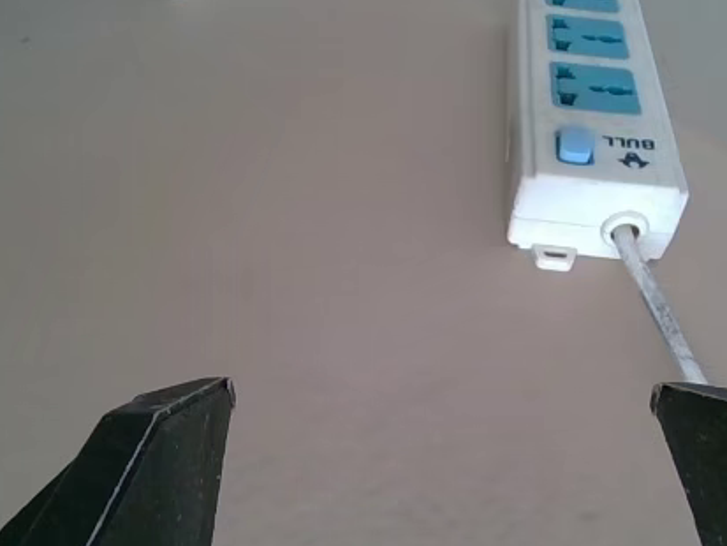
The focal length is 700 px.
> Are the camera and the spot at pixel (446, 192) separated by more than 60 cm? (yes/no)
no
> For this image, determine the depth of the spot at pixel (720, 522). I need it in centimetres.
8.3 cm or so.
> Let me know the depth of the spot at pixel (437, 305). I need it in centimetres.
It's roughly 24.9 cm from the lens.
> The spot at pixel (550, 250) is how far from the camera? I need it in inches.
It's roughly 10.3 in from the lens.
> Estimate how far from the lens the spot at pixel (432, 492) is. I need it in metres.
Somewhere near 0.202 m.
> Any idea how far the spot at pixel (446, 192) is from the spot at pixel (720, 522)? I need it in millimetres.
Around 216 mm, point to point.
